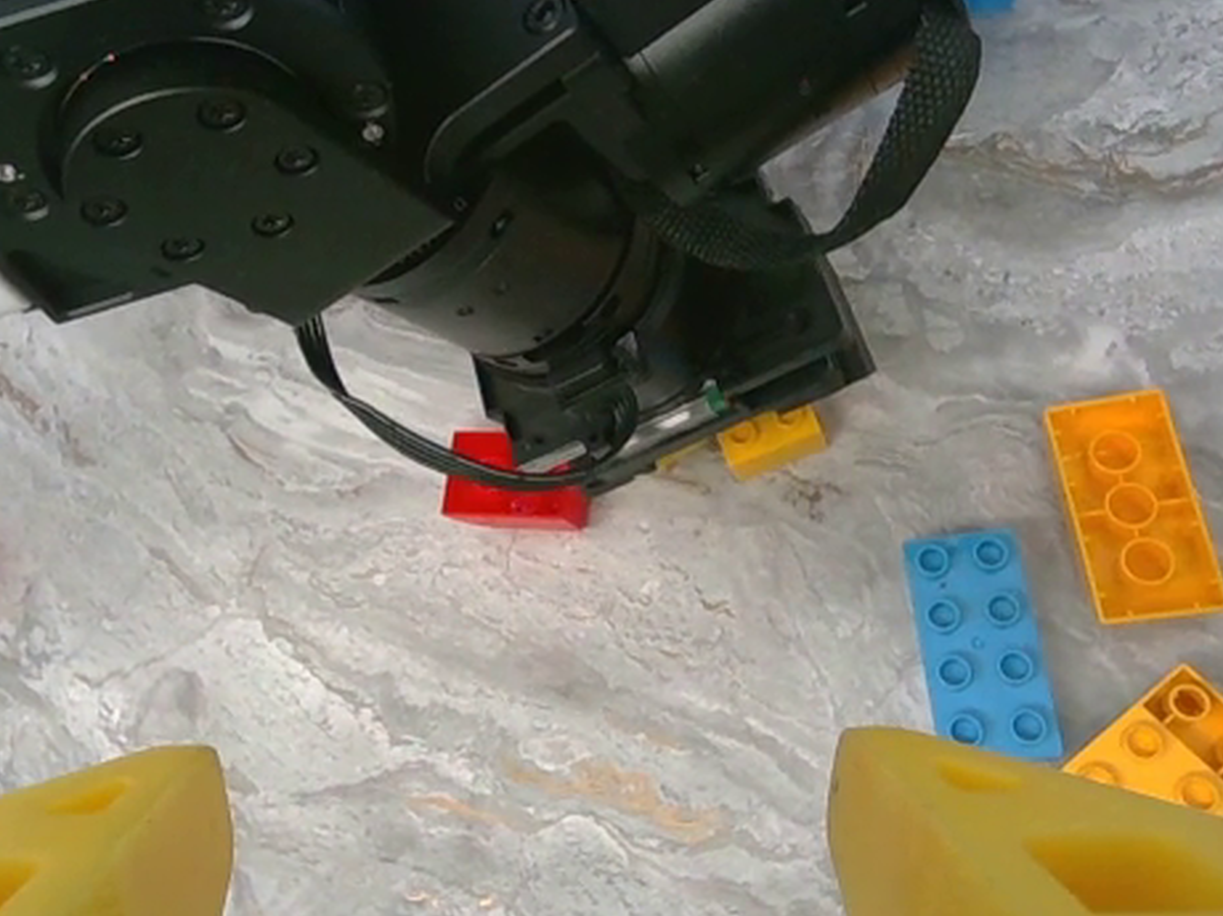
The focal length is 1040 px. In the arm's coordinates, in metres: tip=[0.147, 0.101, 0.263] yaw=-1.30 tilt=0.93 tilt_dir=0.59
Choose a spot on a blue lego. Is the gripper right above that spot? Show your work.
Blue lego: pixel (982, 643)
Where the gripper would land: (862, 824)
Offset right in the picture ≈ 0.043 m
Offset up in the picture ≈ 0.045 m
Picture right, in the arm's axes = (cos(yaw), sin(yaw)) = (cos(-1.30), sin(-1.30)) = (0.267, -0.964)
Picture up, in the arm's axes = (-sin(yaw), cos(yaw)) = (0.964, 0.267)
Move = offset right · picture right + offset up · picture up = 0.043 · (0.267, -0.964) + 0.045 · (0.964, 0.267) = (0.055, -0.029) m
Target = tip + move = (0.147, 0.101) + (0.055, -0.029) = (0.202, 0.072) m
Distance to move = √(0.055² + (-0.029)²) = 0.062 m
Lined up (within 0.02 m)? 0.062 ≥ 0.02, so no
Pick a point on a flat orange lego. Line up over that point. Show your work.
Flat orange lego: pixel (1136, 505)
Where the gripper would land: (862, 824)
Offset right in the picture ≈ 0.089 m
Offset up in the picture ≈ 0.079 m
Picture right, in the arm's axes = (cos(yaw), sin(yaw)) = (cos(-1.30), sin(-1.30)) = (0.267, -0.964)
Picture up, in the arm's axes = (-sin(yaw), cos(yaw)) = (0.964, 0.267)
Move = offset right · picture right + offset up · picture up = 0.089 · (0.267, -0.964) + 0.079 · (0.964, 0.267) = (0.100, -0.065) m
Target = tip + move = (0.147, 0.101) + (0.100, -0.065) = (0.247, 0.036) m
Distance to move = √(0.100² + (-0.065)²) = 0.119 m
Lined up already (within 0.02 m)? 0.119 ≥ 0.02, so no
